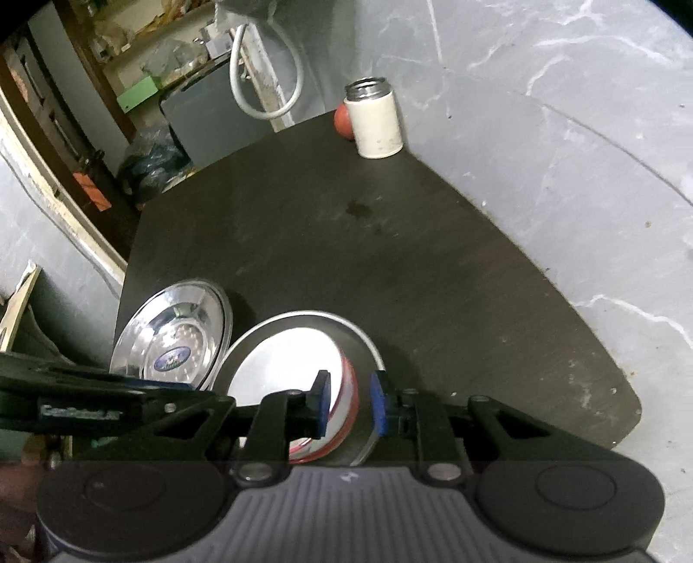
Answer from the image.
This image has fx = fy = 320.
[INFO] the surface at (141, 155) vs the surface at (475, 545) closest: The surface at (475, 545).
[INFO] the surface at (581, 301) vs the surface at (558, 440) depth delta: 16.4 cm.
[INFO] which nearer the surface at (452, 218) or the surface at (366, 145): The surface at (452, 218).
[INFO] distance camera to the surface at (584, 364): 20.1 cm.
